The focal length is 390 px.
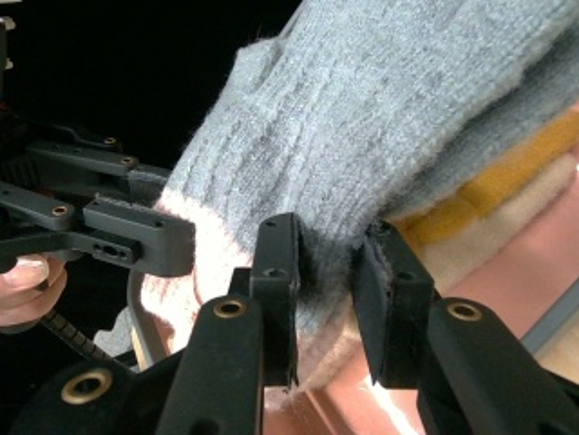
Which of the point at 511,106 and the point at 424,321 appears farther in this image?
the point at 511,106

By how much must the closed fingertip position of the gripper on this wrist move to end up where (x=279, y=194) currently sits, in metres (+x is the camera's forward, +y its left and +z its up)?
(0.010, 0.011, 0.014)

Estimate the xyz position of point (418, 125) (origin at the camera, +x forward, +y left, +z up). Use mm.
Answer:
(95, -31, 22)

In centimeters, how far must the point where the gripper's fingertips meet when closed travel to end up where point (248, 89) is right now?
7.1

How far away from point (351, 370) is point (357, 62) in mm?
174

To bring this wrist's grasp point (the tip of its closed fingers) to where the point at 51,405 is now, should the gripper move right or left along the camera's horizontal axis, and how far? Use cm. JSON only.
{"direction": "left", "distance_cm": 3.9}

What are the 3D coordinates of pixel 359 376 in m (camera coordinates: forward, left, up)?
(0.222, -0.039, -0.090)

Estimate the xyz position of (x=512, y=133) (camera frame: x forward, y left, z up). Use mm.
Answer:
(97, -55, 21)

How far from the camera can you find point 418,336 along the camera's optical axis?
0.075 m

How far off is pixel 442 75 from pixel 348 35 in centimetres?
4.0

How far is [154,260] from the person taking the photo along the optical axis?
147 mm

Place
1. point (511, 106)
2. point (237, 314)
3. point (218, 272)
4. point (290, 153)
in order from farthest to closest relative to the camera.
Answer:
1. point (218, 272)
2. point (290, 153)
3. point (511, 106)
4. point (237, 314)

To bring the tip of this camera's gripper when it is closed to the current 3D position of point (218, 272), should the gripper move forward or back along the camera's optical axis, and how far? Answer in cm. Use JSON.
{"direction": "forward", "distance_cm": 3.3}

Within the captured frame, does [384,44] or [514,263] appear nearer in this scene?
[384,44]

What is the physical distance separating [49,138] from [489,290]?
228 millimetres

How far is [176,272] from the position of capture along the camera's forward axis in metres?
0.150

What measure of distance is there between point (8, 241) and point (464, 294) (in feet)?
0.659

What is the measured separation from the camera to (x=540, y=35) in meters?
0.083

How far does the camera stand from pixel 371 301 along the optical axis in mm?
84

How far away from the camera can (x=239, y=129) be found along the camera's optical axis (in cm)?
13.8

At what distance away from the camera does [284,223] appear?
10.2cm

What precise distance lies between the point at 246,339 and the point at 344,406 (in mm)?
189

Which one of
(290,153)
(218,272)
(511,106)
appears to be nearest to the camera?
(511,106)

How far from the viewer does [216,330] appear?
0.063m

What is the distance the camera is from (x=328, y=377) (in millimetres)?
227

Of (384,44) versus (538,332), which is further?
(538,332)
